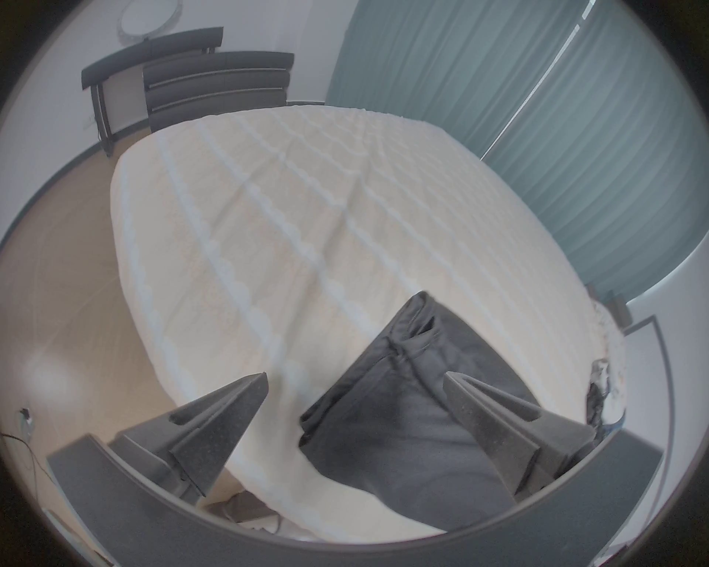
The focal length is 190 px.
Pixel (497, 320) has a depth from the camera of 0.25 meters.
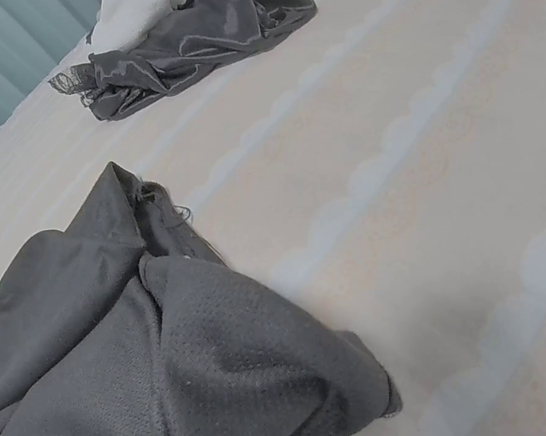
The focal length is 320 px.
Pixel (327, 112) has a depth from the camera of 0.18 meters.
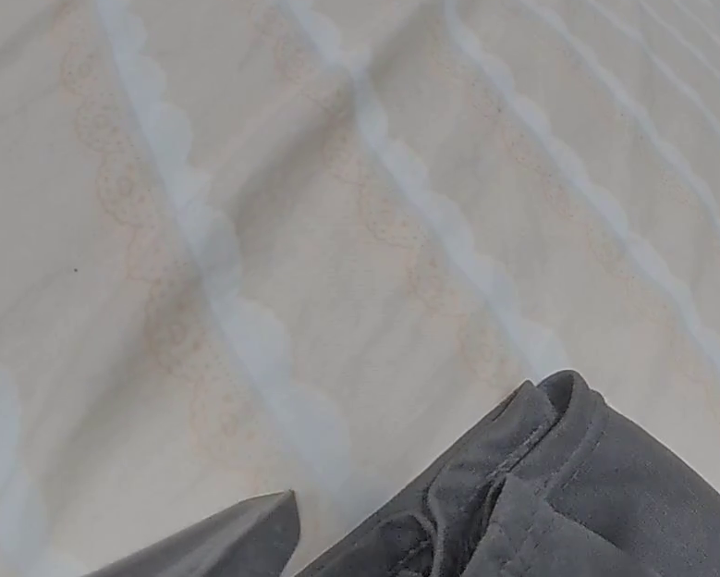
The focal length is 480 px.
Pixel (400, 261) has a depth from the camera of 0.16 meters.
